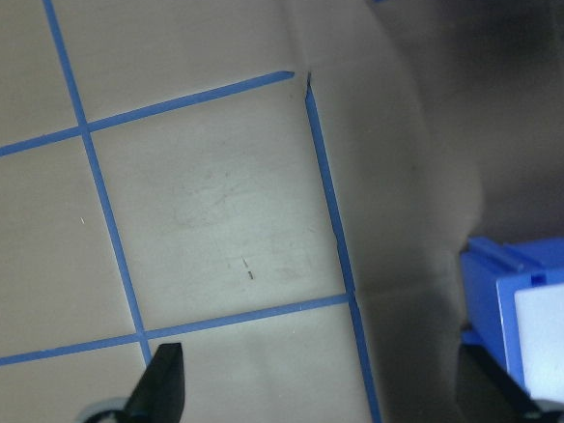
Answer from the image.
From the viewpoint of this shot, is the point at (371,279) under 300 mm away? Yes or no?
No.

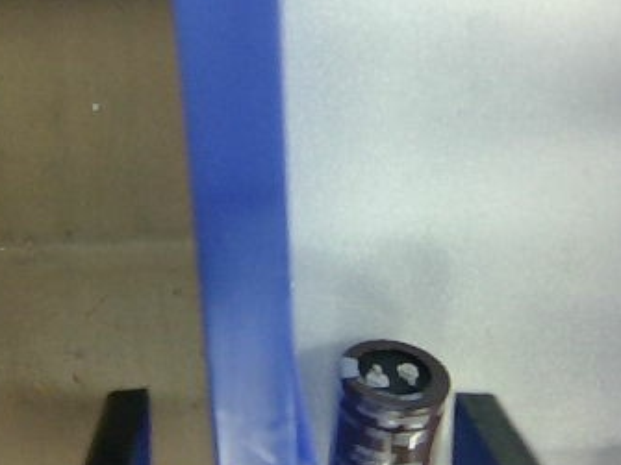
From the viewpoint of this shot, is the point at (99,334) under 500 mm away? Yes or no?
Yes.

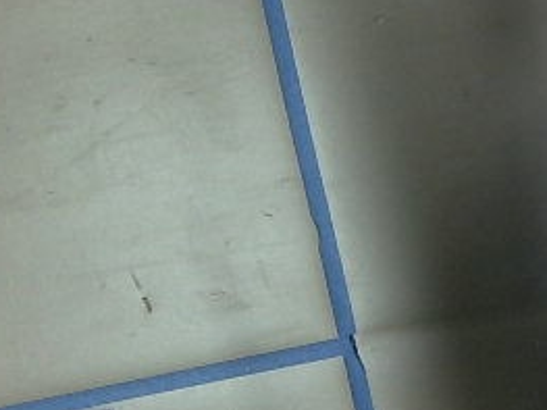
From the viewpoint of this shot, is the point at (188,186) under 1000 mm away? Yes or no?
Yes.

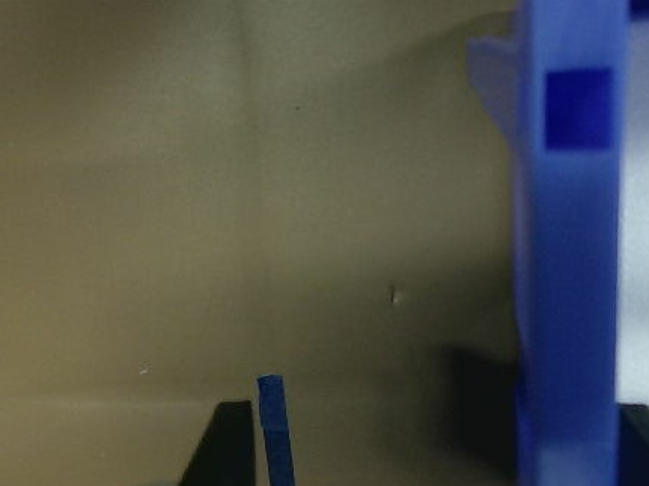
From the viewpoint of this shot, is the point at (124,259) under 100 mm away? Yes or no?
No.

